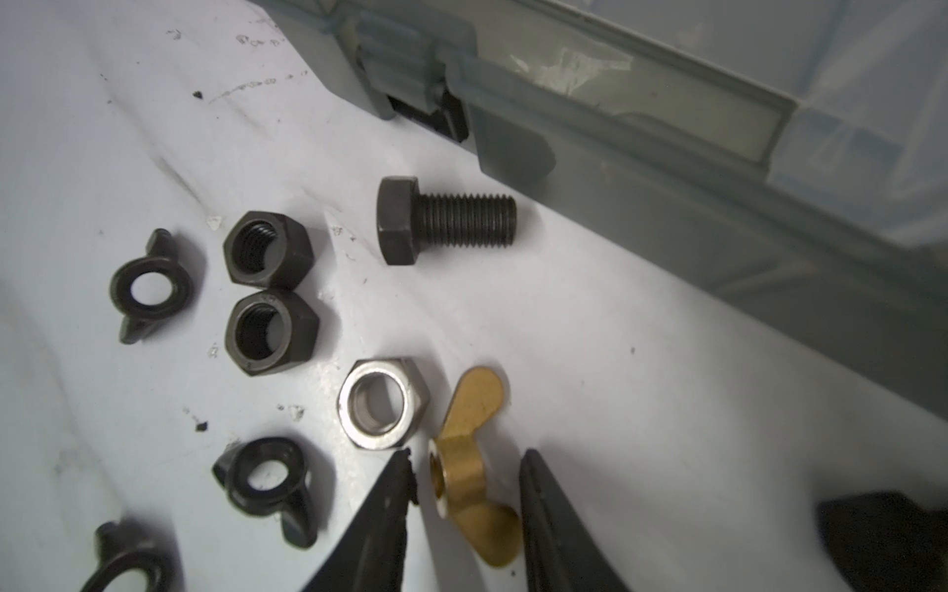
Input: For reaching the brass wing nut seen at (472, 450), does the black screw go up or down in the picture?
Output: down
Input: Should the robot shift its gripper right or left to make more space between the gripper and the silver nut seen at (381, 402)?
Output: right
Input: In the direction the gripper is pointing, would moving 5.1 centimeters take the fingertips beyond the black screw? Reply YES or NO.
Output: YES
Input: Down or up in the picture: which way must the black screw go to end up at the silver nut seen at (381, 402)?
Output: down
